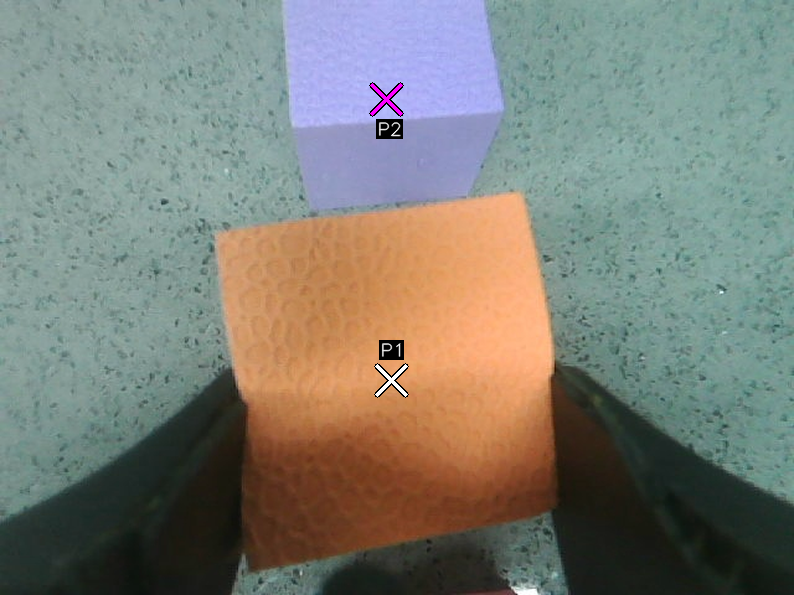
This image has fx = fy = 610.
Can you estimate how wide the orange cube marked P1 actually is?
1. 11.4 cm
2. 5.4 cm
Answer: 2. 5.4 cm
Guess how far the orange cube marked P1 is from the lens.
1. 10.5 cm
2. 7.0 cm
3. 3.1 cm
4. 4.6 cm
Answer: 1. 10.5 cm
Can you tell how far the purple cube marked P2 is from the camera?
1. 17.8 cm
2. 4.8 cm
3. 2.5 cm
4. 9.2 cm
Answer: 1. 17.8 cm
